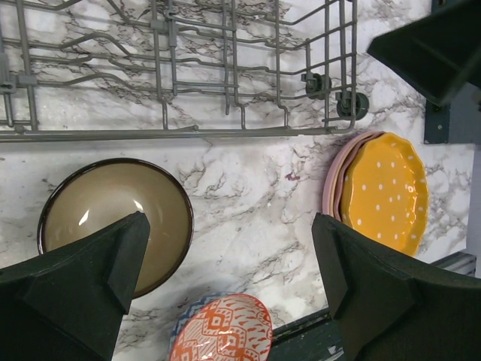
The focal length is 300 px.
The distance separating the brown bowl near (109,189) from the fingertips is 0.16 m.
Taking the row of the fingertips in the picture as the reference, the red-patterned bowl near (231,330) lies below it.
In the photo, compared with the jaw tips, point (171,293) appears lower.
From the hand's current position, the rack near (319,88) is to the right.
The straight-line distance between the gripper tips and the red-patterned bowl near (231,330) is 0.25 m.
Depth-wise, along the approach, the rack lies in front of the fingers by 0.22 m.
